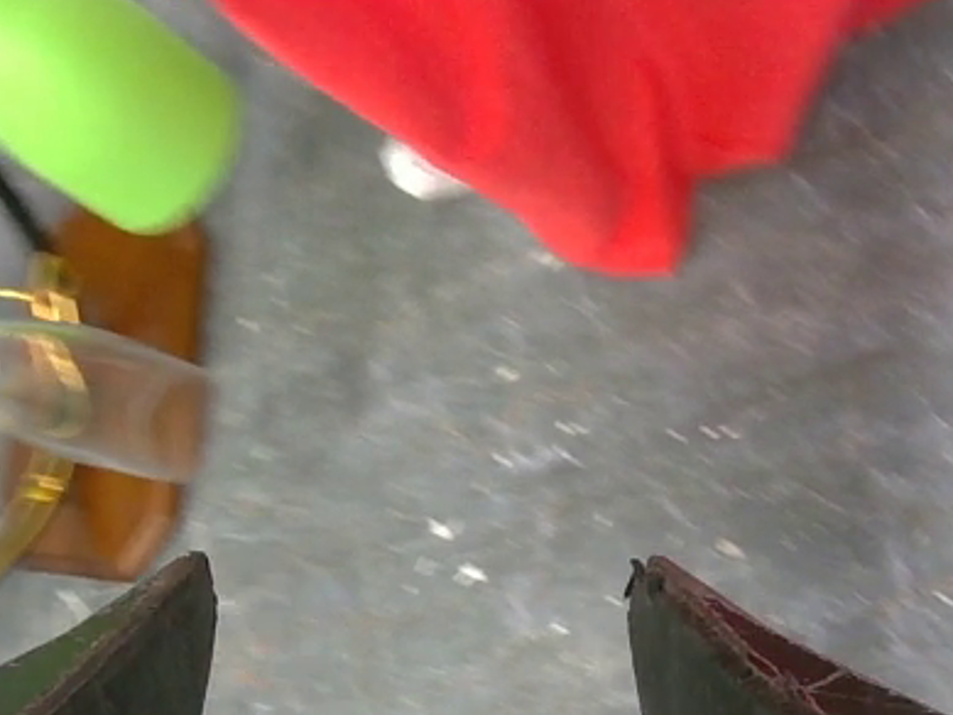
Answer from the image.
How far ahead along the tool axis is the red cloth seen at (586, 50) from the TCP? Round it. 20 centimetres
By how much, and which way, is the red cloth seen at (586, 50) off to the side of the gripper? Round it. 5 centimetres right
